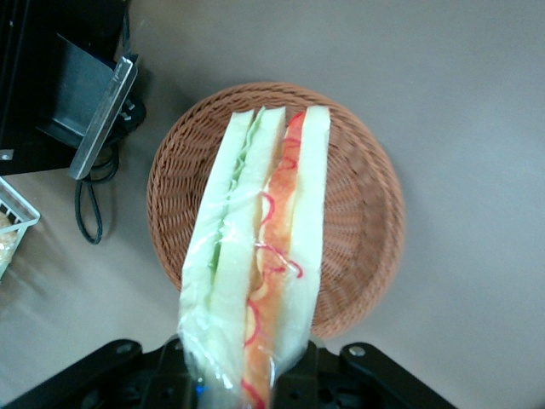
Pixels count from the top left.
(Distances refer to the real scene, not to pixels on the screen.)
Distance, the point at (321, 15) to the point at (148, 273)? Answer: roughly 40.7 cm
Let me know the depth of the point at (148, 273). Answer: roughly 48.9 cm
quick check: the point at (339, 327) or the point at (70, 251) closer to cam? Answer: the point at (339, 327)
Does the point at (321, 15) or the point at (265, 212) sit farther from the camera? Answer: the point at (321, 15)
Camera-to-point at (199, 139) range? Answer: roughly 37.7 cm
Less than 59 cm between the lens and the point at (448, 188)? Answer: yes
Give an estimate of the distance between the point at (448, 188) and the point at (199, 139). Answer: roughly 27.6 cm
